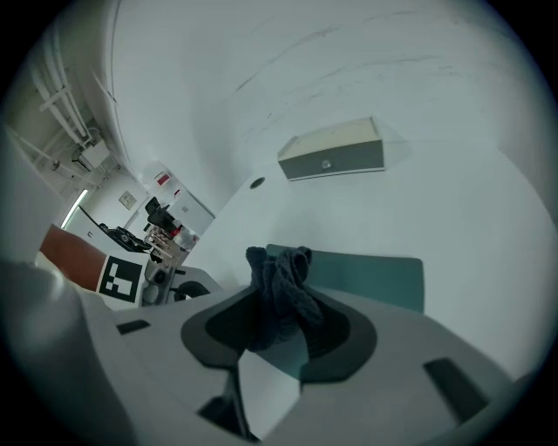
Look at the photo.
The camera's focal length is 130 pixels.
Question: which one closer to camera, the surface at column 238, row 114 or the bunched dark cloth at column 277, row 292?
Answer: Pretty sure it's the bunched dark cloth at column 277, row 292.

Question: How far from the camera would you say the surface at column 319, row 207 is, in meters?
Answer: It's 0.235 m away.

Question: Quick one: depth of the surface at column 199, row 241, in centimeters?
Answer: About 39.7 cm.

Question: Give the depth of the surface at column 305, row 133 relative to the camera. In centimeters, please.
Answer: 34.0 cm, roughly.

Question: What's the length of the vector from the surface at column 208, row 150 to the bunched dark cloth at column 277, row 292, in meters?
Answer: approx 0.727 m

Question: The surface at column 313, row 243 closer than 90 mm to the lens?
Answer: nope

